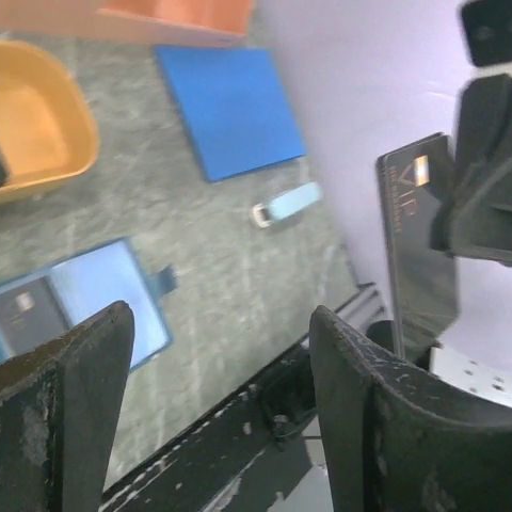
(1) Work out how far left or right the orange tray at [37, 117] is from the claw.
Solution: Left 15.6 centimetres.
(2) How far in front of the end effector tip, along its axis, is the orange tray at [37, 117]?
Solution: About 23.4 centimetres.
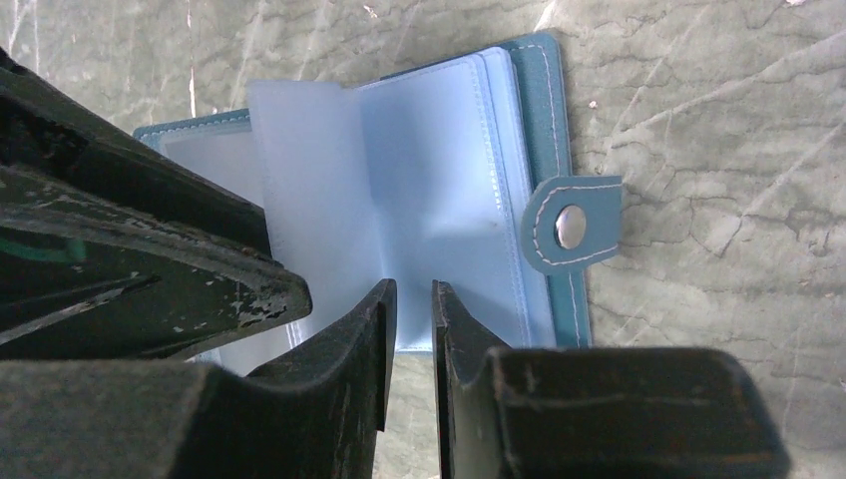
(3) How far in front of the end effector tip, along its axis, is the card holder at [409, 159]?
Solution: About 3.1 centimetres.
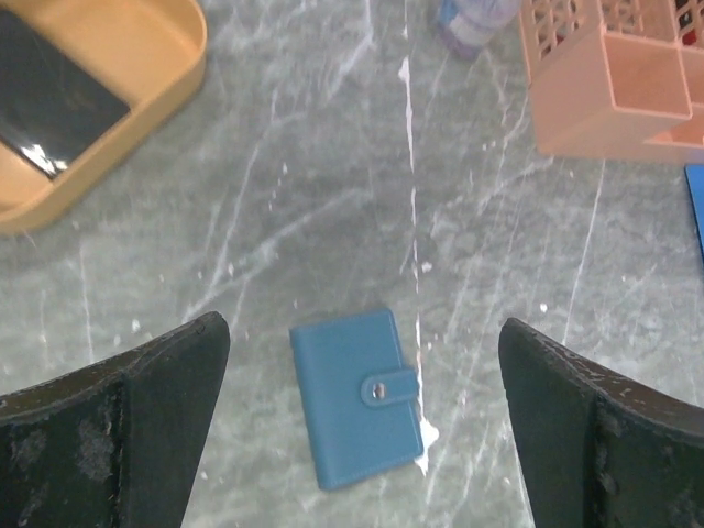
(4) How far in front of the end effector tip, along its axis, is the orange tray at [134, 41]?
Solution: About 23.6 centimetres.
